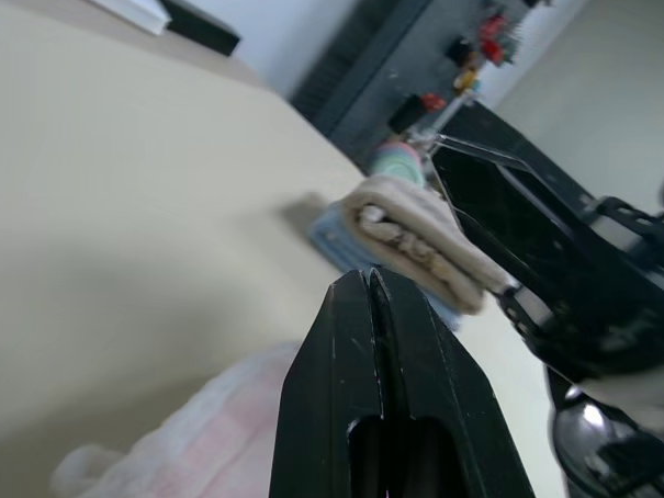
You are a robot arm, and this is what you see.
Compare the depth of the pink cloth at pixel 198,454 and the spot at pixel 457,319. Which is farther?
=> the spot at pixel 457,319
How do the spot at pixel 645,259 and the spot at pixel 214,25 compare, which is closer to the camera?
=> the spot at pixel 645,259
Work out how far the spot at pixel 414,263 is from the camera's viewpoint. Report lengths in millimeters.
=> 373 millimetres
